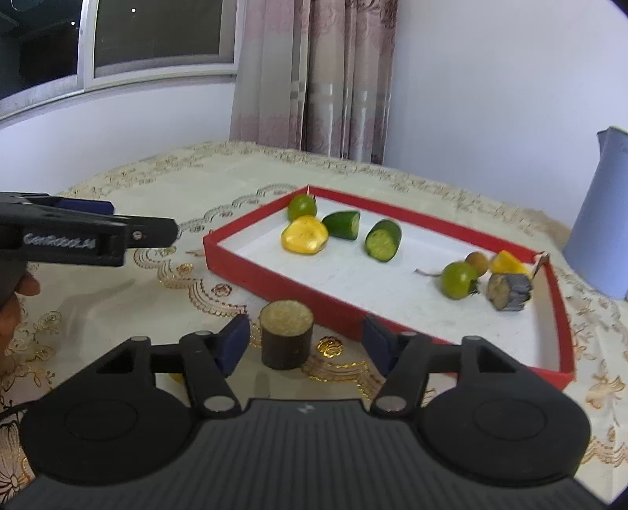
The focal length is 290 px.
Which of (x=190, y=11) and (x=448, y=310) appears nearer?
(x=448, y=310)

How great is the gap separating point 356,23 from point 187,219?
1005 mm

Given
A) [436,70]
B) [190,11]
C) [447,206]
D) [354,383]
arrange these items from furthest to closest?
[436,70] > [190,11] > [447,206] > [354,383]

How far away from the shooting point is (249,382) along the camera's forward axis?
0.17 m

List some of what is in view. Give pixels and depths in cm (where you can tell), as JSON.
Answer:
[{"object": "dark chunk", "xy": [508, 291], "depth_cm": 20.6}, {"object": "dark brown cylinder", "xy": [287, 339], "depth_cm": 16.5}, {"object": "small brown fruit", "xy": [477, 261]}, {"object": "yellow wedge", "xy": [506, 264], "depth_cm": 25.3}, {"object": "red tray", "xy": [271, 276], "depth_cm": 21.1}]

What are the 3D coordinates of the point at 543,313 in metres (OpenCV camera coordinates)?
(0.228, 0.063, 0.206)

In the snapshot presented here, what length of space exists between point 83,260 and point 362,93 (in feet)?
3.76

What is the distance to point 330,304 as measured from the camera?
0.628 ft

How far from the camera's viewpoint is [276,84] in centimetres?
84.0

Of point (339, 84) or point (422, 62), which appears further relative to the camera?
point (422, 62)

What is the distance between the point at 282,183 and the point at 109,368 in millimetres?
443

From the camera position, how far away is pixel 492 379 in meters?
0.06

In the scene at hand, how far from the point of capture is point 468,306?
9.09 inches

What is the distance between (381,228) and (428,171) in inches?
41.16

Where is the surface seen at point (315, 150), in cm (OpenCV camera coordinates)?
(3.6, -34.1, 97.6)

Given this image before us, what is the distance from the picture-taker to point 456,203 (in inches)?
18.07

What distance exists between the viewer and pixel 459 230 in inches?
11.91

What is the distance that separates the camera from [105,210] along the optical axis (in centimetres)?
20.5
